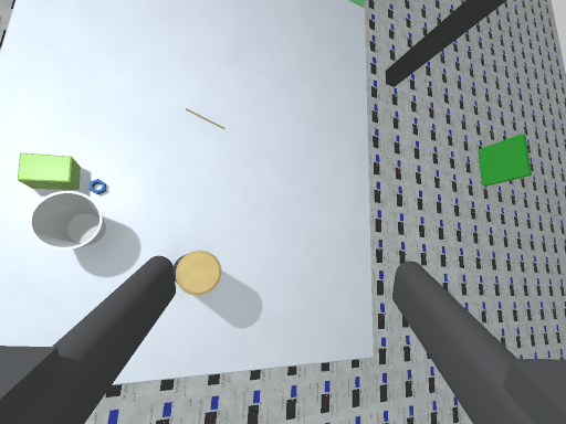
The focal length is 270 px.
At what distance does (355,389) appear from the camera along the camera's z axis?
1511mm

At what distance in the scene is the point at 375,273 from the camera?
1.706 m

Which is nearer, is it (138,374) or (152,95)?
(138,374)

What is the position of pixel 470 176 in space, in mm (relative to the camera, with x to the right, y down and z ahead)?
(1572, -301, 2276)

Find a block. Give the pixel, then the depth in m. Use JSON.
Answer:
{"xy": [49, 171], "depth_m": 0.353}

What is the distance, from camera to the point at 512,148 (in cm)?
213.7

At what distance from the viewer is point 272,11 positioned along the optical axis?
1.980 feet

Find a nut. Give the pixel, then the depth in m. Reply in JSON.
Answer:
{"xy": [96, 182], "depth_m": 0.406}

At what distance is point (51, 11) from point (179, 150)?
284 mm

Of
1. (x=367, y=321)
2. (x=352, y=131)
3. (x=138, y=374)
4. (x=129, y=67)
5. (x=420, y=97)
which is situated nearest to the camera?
(x=138, y=374)

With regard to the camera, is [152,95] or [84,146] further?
[152,95]

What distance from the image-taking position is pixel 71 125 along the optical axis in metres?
0.412

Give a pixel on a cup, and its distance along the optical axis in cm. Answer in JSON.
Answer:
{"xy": [66, 221], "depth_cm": 37.9}

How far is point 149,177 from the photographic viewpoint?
1.452 feet

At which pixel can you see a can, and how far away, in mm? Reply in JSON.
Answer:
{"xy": [197, 273], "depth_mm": 320}

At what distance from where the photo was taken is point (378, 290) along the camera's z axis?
1692 millimetres

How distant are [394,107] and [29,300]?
88.46 inches

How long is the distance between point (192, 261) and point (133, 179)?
0.205 meters

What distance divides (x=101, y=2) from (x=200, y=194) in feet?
1.200

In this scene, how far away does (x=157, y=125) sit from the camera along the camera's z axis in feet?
1.516

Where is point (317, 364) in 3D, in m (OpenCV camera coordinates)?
(0.186, 0.818, 1.449)
